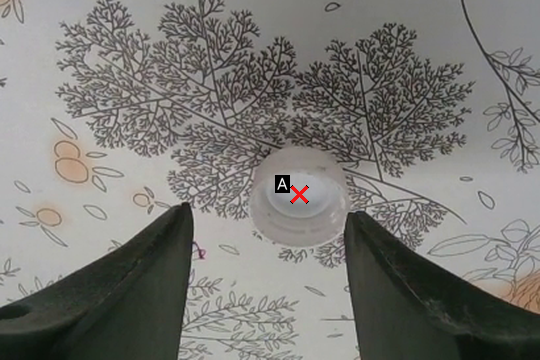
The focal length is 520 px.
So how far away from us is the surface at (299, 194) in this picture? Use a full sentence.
Judging by eye, the surface at (299, 194) is 6.4 inches from the camera.

